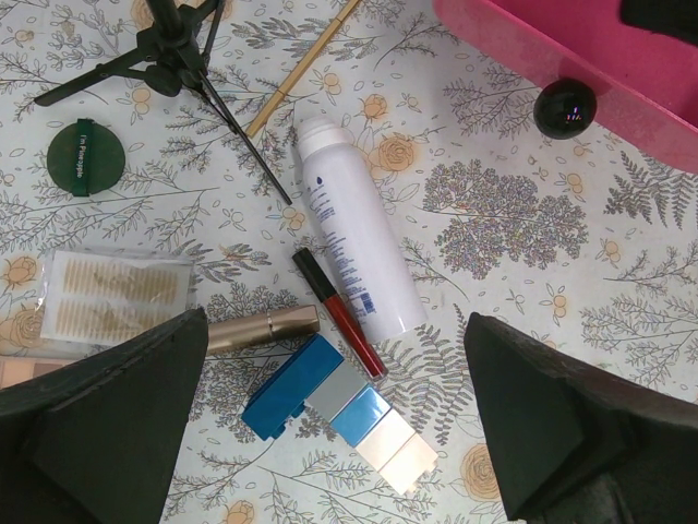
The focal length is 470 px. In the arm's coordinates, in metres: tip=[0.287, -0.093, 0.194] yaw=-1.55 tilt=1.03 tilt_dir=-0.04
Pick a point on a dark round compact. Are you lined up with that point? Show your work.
Dark round compact: pixel (567, 104)
Going straight down, the gripper lands at: (311, 332)
Error right in the picture ~ 0.125 m
Error up in the picture ~ 0.114 m
Picture right, in the arm's axes = (cos(yaw), sin(yaw)) = (cos(-1.55), sin(-1.55)) = (0.021, -1.000)
Picture up, in the arm's axes = (-sin(yaw), cos(yaw)) = (1.000, 0.021)
Move = error right * picture right + error up * picture up = 0.125 * (0.021, -1.000) + 0.114 * (1.000, 0.021) = (0.117, -0.123) m
Target = tip + move = (0.287, -0.093) + (0.117, -0.123) = (0.404, -0.216) m
Distance to move = sqrt(0.117**2 + (-0.123)**2) = 0.170 m
Lined up (within 0.02 m)? 0.170 >= 0.02, so no
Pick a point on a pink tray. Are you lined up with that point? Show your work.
Pink tray: pixel (686, 104)
Going straight down, the gripper lands at: (311, 332)
Error right in the picture ~ 0.204 m
Error up in the picture ~ 0.126 m
Picture right, in the arm's axes = (cos(yaw), sin(yaw)) = (cos(-1.55), sin(-1.55)) = (0.021, -1.000)
Picture up, in the arm's axes = (-sin(yaw), cos(yaw)) = (1.000, 0.021)
Move = error right * picture right + error up * picture up = 0.204 * (0.021, -1.000) + 0.126 * (1.000, 0.021) = (0.130, -0.201) m
Target = tip + move = (0.287, -0.093) + (0.130, -0.201) = (0.417, -0.294) m
Distance to move = sqrt(0.130**2 + (-0.201)**2) = 0.239 m
Lined up (within 0.02 m)? 0.239 >= 0.02, so no
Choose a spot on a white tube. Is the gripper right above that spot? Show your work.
White tube: pixel (346, 202)
Going straight down, the gripper lands at: (311, 332)
Error right in the picture ~ 0.022 m
Error up in the picture ~ 0.082 m
Picture right, in the arm's axes = (cos(yaw), sin(yaw)) = (cos(-1.55), sin(-1.55)) = (0.021, -1.000)
Picture up, in the arm's axes = (-sin(yaw), cos(yaw)) = (1.000, 0.021)
Move = error right * picture right + error up * picture up = 0.022 * (0.021, -1.000) + 0.082 * (1.000, 0.021) = (0.082, -0.020) m
Target = tip + move = (0.287, -0.093) + (0.082, -0.020) = (0.369, -0.113) m
Distance to move = sqrt(0.082**2 + (-0.020)**2) = 0.084 m
Lined up (within 0.02 m)? 0.084 >= 0.02, so no
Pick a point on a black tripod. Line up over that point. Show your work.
Black tripod: pixel (166, 43)
Going straight down, the gripper lands at: (311, 332)
Error right in the picture ~ -0.088 m
Error up in the picture ~ 0.163 m
Picture right, in the arm's axes = (cos(yaw), sin(yaw)) = (cos(-1.55), sin(-1.55)) = (0.021, -1.000)
Picture up, in the arm's axes = (-sin(yaw), cos(yaw)) = (1.000, 0.021)
Move = error right * picture right + error up * picture up = -0.088 * (0.021, -1.000) + 0.163 * (1.000, 0.021) = (0.161, 0.091) m
Target = tip + move = (0.287, -0.093) + (0.161, 0.091) = (0.448, -0.002) m
Distance to move = sqrt(0.161**2 + 0.091**2) = 0.185 m
Lined up before the move (within 0.02 m)? 0.185 >= 0.02, so no
